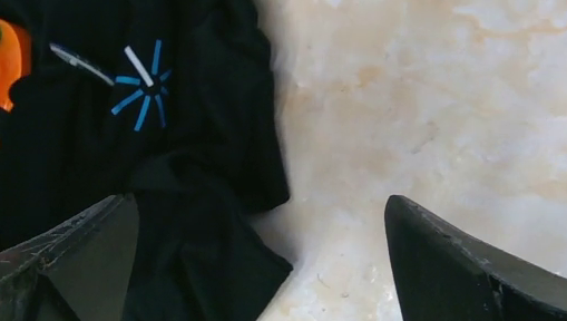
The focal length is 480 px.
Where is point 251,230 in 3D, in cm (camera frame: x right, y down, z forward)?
(-1.8, 3.8, 26.9)

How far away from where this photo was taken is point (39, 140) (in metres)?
0.257

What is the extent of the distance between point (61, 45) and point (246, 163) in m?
0.136

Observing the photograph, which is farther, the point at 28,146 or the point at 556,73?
the point at 28,146

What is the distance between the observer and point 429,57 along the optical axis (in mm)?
257

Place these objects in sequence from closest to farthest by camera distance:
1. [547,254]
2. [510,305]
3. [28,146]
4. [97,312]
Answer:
1. [510,305]
2. [97,312]
3. [547,254]
4. [28,146]

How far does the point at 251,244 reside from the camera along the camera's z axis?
27.0 cm

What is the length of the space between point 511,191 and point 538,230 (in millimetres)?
21

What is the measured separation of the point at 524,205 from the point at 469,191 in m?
0.025

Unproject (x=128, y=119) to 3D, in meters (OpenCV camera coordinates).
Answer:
(-0.088, -0.023, 0.270)

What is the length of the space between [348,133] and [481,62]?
0.079 meters

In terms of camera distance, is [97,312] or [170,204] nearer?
[97,312]

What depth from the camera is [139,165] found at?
26.9 cm

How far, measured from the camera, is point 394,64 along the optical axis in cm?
26.5

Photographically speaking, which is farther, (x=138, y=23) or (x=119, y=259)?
(x=138, y=23)

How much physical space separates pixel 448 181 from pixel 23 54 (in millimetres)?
337

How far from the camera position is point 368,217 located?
26.9 centimetres

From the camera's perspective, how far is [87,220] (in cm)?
11.6

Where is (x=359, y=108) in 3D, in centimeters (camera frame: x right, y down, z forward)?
(4.3, -3.0, 27.4)

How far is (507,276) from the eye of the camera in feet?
0.283

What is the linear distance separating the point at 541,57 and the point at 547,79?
0.037 feet

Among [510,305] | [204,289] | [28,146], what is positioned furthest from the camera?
[204,289]

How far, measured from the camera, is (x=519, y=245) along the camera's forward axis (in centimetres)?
23.4
